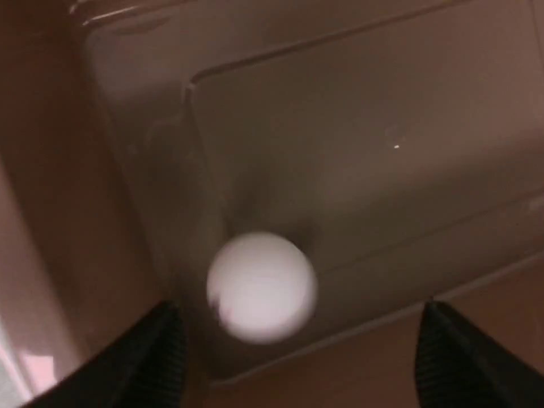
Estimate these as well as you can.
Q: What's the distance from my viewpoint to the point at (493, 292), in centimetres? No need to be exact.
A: about 24 centimetres
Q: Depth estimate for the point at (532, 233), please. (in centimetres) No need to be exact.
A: about 25 centimetres
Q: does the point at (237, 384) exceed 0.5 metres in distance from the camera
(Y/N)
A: N
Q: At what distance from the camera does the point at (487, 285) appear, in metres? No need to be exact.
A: about 0.24 metres
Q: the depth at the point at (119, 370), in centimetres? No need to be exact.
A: about 8 centimetres
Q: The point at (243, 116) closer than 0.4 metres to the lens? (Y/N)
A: Y
